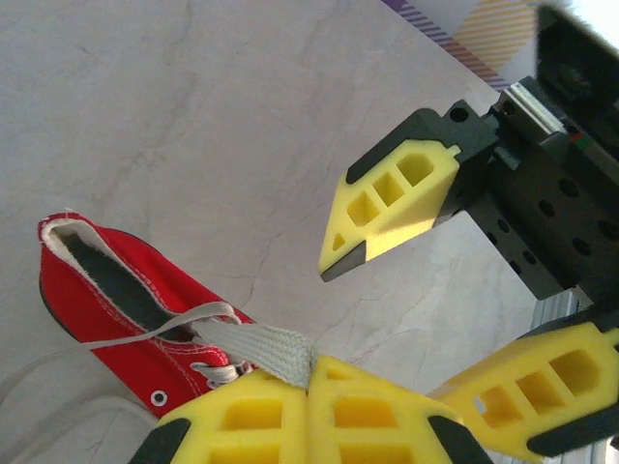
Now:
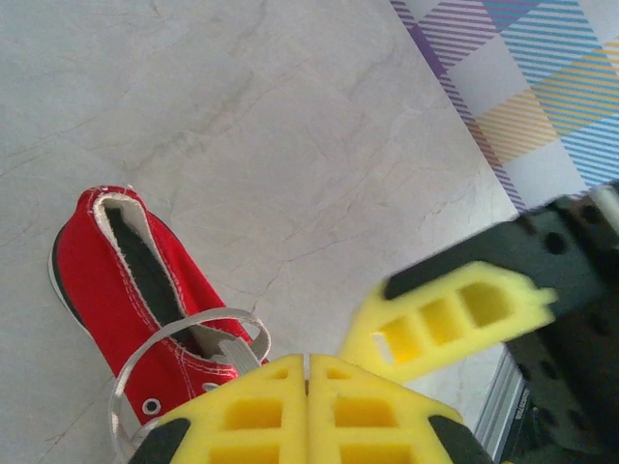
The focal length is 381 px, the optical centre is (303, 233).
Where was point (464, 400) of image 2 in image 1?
[509, 319]
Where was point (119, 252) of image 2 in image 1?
[81, 270]
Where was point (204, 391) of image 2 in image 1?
[195, 371]
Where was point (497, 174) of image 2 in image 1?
[493, 84]
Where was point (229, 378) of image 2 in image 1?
[212, 353]
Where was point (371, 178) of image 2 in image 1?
[345, 132]
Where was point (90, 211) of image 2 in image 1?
[41, 241]
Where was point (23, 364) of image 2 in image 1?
[50, 391]
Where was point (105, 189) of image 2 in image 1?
[47, 219]
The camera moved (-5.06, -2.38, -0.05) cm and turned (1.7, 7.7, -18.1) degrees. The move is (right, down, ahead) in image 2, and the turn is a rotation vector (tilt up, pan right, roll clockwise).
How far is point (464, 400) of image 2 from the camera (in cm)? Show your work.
Same point in image 1: (509, 319)
Lens distortion: small
Without the rotation = (509, 319) rotated by (-1.7, -7.7, 18.1) degrees = (413, 375)
Shift in x = 413 - 464 = -51 px
Pixels from centre = 413 - 303 = 110 px
Depth = (focal length × move right - pixels from centre × move ahead) / shift = (381 × (-5.06) - 110 × (-0.05)) / (-51) = (-1927.86 - (-5.5)) / (-51) = -1922.36 / (-51) = 37.7 cm
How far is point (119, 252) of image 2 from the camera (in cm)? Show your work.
Same point in image 1: (81, 270)
Lens distortion: small
Without the rotation = (81, 270) rotated by (-1.7, -7.7, 18.1) degrees = (4, 199)
Shift in x = 4 - 119 = -115 px
Pixels from centre = 4 - 303 = -299 px
Depth = (focal length × move right - pixels from centre × move ahead) / shift = (381 × (-5.06) - (-299) × (-0.05)) / (-115) = (-1927.86 - 14.95) / (-115) = -1942.81 / (-115) = 16.9 cm
